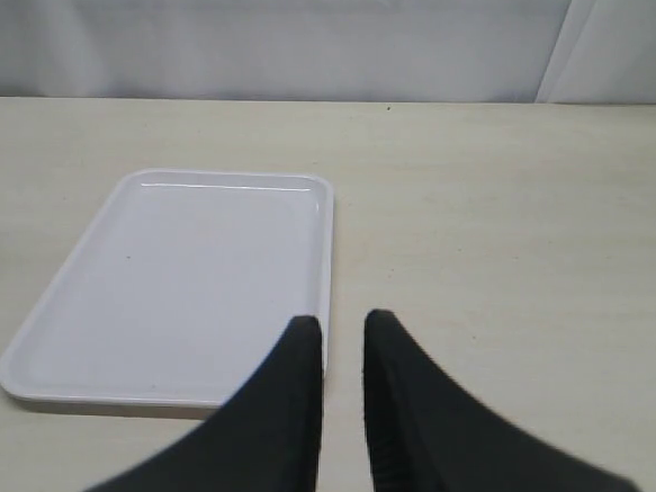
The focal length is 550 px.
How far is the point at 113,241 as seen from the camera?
0.45m

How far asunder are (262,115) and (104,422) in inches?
17.07

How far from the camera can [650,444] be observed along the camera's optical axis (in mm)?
322

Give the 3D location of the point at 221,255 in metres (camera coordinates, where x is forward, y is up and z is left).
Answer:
(0.443, -0.007, 0.086)

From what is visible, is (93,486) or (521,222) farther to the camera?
(521,222)

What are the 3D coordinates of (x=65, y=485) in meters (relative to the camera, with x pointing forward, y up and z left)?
(0.294, -0.124, 0.136)

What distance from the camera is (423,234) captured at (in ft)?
1.55

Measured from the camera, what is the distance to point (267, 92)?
2.325 feet

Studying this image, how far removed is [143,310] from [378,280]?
172 millimetres

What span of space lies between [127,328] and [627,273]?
0.38 metres

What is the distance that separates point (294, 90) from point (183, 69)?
0.14m

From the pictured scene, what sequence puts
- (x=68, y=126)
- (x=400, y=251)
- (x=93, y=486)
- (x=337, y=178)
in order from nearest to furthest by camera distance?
1. (x=93, y=486)
2. (x=400, y=251)
3. (x=337, y=178)
4. (x=68, y=126)

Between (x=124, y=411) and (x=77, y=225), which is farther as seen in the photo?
(x=77, y=225)

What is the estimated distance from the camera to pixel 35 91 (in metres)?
0.72

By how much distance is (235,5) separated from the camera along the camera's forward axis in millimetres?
642

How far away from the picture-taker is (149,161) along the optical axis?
0.56 metres

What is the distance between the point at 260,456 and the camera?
2.55 inches

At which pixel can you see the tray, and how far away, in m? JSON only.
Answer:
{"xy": [188, 282], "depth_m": 0.417}
